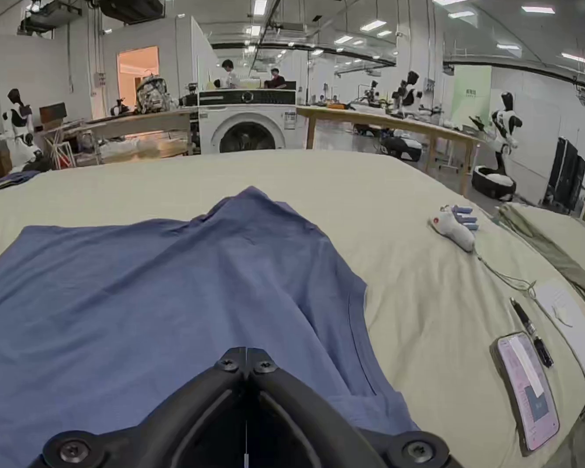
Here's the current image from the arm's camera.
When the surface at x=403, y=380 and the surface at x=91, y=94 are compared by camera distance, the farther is the surface at x=91, y=94.
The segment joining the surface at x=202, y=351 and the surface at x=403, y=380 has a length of 21 cm.
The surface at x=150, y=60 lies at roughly 458 cm from the camera.
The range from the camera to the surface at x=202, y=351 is 22 cm.
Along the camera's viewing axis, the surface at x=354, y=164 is 92 cm out.
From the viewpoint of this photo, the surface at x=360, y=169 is 87 cm away.
